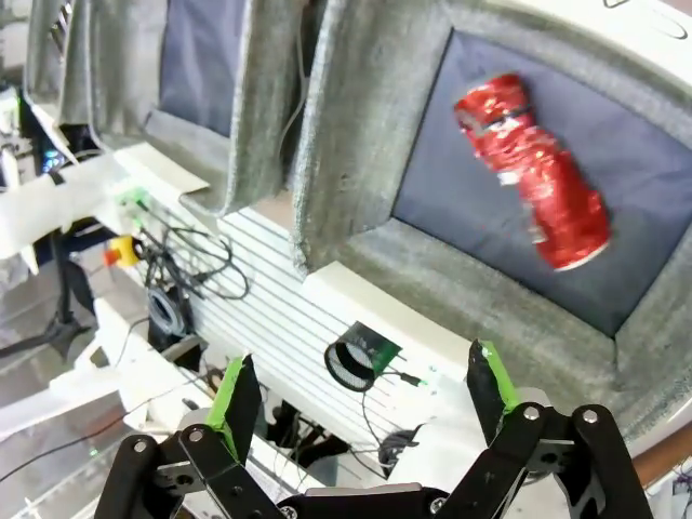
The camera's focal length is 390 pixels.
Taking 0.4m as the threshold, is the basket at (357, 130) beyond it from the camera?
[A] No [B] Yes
A
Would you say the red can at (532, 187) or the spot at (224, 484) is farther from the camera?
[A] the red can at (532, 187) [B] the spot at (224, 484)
A
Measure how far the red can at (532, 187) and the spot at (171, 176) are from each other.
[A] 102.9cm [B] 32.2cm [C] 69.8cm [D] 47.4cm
B
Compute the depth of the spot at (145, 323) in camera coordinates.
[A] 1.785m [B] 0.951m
B
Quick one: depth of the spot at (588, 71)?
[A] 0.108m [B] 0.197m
B
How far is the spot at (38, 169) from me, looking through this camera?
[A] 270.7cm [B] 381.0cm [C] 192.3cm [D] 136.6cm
C
